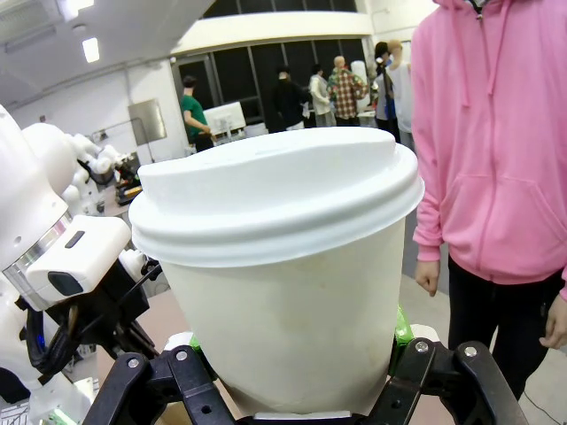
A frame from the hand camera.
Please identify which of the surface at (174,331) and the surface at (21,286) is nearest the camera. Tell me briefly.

That would be the surface at (21,286).

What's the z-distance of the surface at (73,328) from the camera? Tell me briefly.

The depth is 20.5 cm.

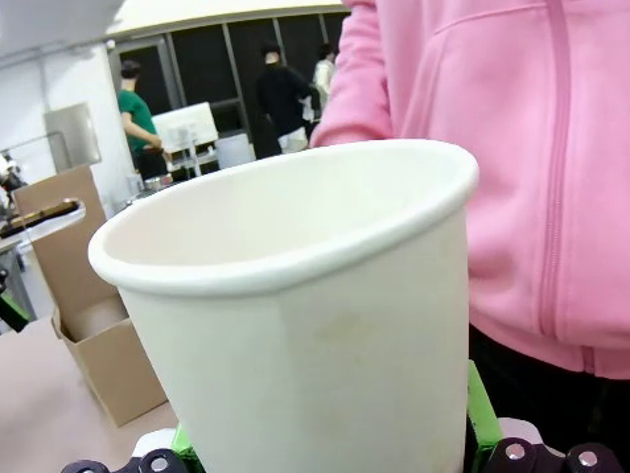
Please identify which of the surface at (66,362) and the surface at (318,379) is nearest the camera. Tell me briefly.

That would be the surface at (318,379).

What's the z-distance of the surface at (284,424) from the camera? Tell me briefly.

The depth is 7.7 cm.

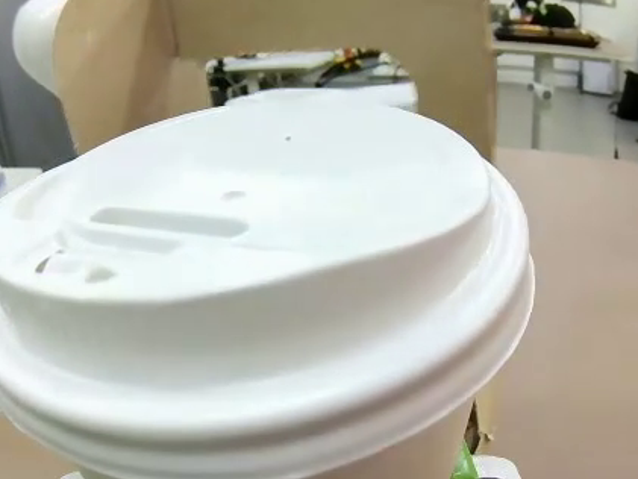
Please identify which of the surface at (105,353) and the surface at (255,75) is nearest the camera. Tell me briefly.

That would be the surface at (105,353).

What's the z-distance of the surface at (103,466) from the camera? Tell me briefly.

The depth is 5.7 cm.

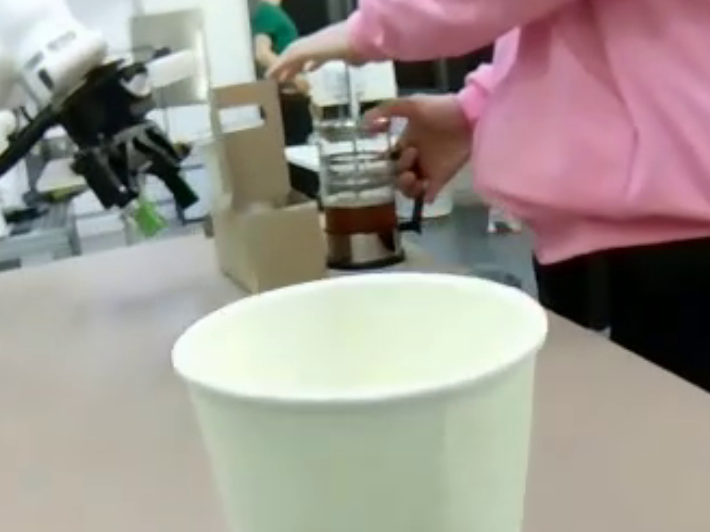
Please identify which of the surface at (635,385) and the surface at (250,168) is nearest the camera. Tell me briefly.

That would be the surface at (635,385).

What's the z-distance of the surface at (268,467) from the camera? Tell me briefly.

The depth is 15.8 cm.

